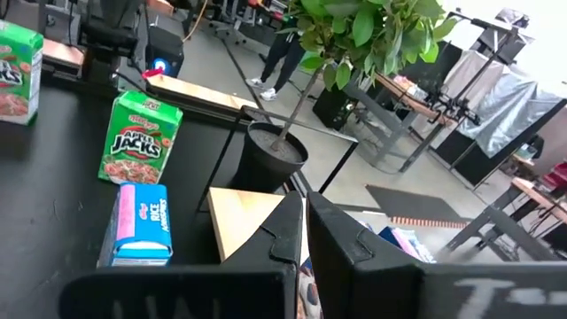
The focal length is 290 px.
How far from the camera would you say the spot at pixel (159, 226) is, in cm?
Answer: Relative to the camera, the spot at pixel (159, 226) sits at a depth of 22.8 cm.
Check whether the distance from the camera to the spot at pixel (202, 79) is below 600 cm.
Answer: Yes
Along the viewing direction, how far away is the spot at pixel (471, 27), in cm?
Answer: Looking through the camera, the spot at pixel (471, 27) is about 343.6 cm away.
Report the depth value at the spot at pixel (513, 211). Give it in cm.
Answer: From the lens, the spot at pixel (513, 211) is about 262.8 cm away.
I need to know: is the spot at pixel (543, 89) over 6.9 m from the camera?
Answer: No
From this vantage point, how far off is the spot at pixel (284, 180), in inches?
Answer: In this image, the depth of the spot at pixel (284, 180) is roughly 19.5 in.
